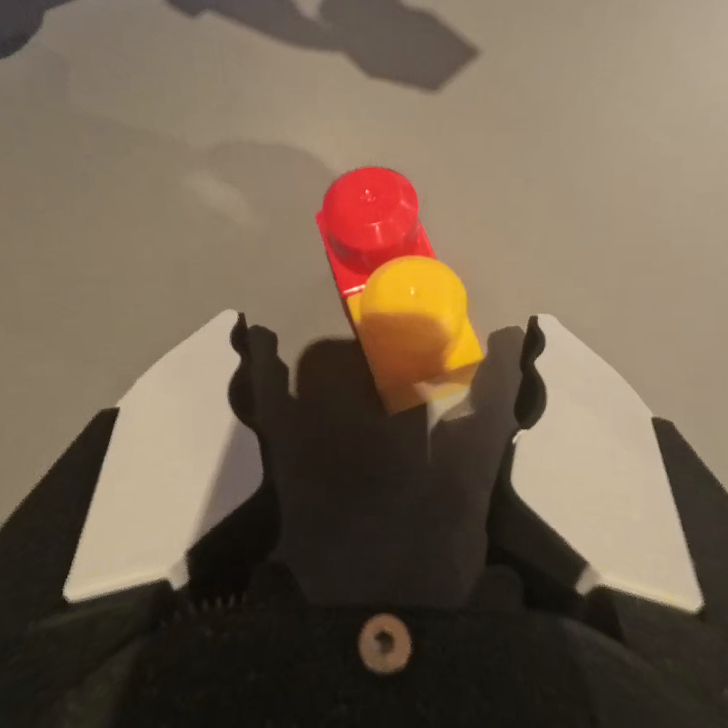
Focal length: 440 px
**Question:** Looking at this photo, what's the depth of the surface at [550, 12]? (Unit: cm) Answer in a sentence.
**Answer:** From the lens, the surface at [550, 12] is about 19.8cm away.

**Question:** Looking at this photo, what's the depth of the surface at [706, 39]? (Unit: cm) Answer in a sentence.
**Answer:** From the lens, the surface at [706, 39] is about 18.4cm away.

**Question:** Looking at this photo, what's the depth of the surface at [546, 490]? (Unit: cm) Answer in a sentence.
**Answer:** From the lens, the surface at [546, 490] is about 7.1cm away.

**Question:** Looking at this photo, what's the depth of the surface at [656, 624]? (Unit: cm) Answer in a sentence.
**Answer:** From the lens, the surface at [656, 624] is about 5.5cm away.

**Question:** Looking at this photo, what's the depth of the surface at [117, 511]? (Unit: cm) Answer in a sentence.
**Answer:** From the lens, the surface at [117, 511] is about 7.1cm away.

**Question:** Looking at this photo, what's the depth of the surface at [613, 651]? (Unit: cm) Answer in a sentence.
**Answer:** From the lens, the surface at [613, 651] is about 4.9cm away.

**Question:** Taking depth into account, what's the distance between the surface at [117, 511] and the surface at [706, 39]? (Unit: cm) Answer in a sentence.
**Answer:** A string stretched from the surface at [117, 511] to the surface at [706, 39] would measure 28.6cm.

